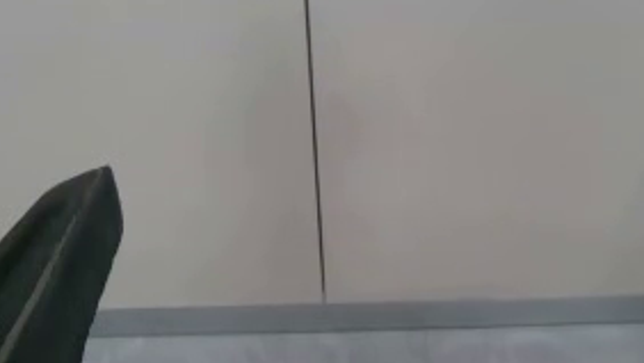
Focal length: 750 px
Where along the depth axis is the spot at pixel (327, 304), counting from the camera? The camera sees the spot at pixel (327, 304) at a depth of 84.4cm.
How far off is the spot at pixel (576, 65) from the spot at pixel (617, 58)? The vector from the spot at pixel (617, 58) to the spot at pixel (576, 65) has a length of 3.5cm.
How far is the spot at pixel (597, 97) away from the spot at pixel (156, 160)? The direct distance between the spot at pixel (597, 97) and the spot at pixel (156, 160) works out to 40.5cm.
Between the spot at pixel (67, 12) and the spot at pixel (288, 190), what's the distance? A string stretched from the spot at pixel (67, 12) to the spot at pixel (288, 190) would measure 25.3cm.
